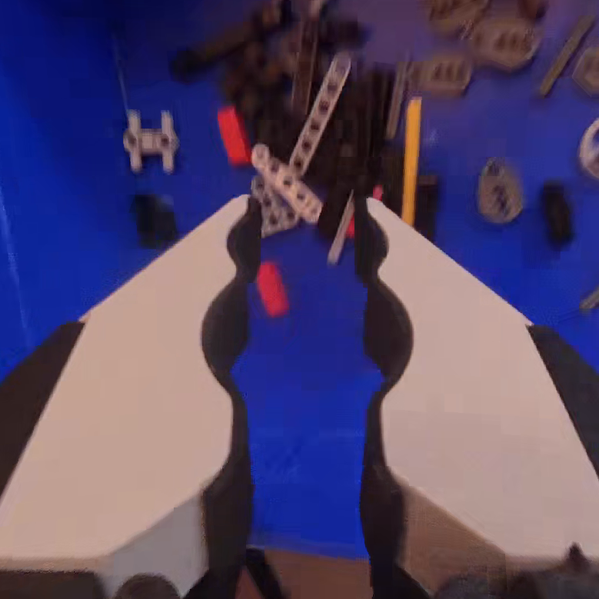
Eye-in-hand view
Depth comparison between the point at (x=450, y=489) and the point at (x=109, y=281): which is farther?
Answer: It's the point at (x=109, y=281).
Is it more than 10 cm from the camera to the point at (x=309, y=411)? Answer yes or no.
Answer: yes
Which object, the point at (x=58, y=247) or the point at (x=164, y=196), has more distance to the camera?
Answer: I'd go with the point at (x=164, y=196).
